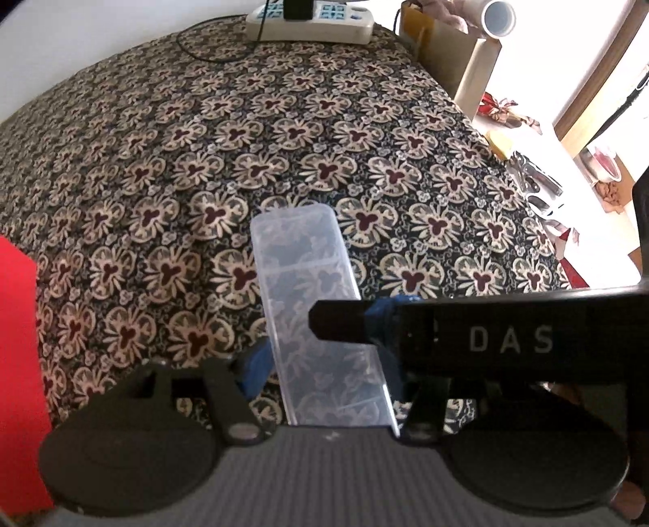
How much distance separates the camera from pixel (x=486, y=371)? It's about 7.2 centimeters away.
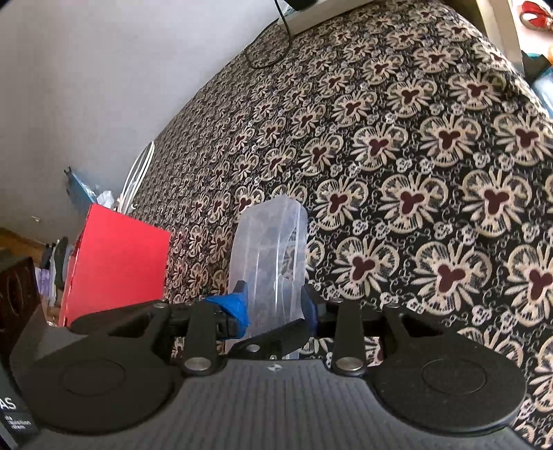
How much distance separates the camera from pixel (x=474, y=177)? It's about 11.4 centimeters away.
